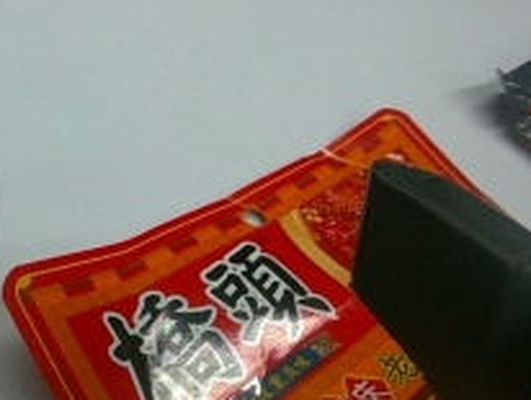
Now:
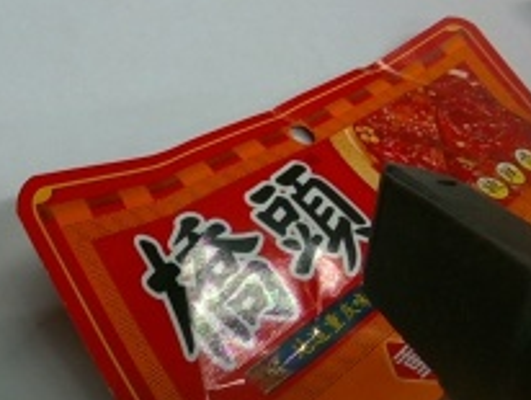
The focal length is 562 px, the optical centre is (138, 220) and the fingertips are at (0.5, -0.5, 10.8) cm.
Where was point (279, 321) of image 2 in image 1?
[229, 382]
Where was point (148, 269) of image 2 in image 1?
[114, 341]
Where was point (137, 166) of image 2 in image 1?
[108, 252]
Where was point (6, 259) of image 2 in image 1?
out of view
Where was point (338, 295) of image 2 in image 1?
[282, 358]
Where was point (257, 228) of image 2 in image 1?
[211, 302]
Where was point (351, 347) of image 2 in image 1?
out of view
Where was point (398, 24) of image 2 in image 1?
[341, 115]
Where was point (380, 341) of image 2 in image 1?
[316, 398]
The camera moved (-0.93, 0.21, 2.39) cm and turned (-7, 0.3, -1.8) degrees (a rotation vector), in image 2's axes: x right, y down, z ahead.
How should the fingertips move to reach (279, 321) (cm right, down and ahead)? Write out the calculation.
In image 1: (229, 382)
Lens distortion: small
With the camera's turn undone = (229, 382) rotated by (7, -0.3, 1.8) degrees = (220, 312)
Disparity in x = 220 - 279 = -59 px
Pixels from centre = 220 - 138 = 82 px
Depth = (focal length * move right - pixels from centre * move ahead) / disparity = (562 * (-0.93) - 82 * 2.39) / (-59) = (-522.66 - 195.98) / (-59) = -718.64 / (-59) = 12.2 cm
Right of the camera = (x - centre x) * depth / focal length = (279 - 138) * 12.2 / 562 = 3.1 cm
Down from the camera = (y - centre y) * depth / focal length = (321 - 220) * 12.2 / 562 = 2.2 cm
Offset = (right, down, depth) - fingertips = (3.1, 2.2, 12.2) - (0.5, -0.5, 10.8) = (2.6, 2.7, 1.4) cm
Between the fingers? no
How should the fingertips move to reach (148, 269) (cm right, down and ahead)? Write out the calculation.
In image 1: (114, 341)
Lens distortion: small
With the camera's turn undone = (114, 341) rotated by (7, -0.3, 1.8) degrees = (109, 270)
Disparity in x = 109 - 148 = -39 px
Pixels from centre = 109 - 138 = -29 px
Depth = (focal length * move right - pixels from centre * move ahead) / disparity = (562 * (-0.93) - (-29) * 2.39) / (-39) = (-522.66 - (-69.31)) / (-39) = -453.35 / (-39) = 11.6 cm
Right of the camera = (x - centre x) * depth / focal length = (148 - 138) * 11.6 / 562 = 0.2 cm
Down from the camera = (y - centre y) * depth / focal length = (269 - 220) * 11.6 / 562 = 1.0 cm
Offset = (right, down, depth) - fingertips = (0.2, 1.0, 11.6) - (0.5, -0.5, 10.8) = (-0.3, 1.5, 0.8) cm
Between the fingers? maybe
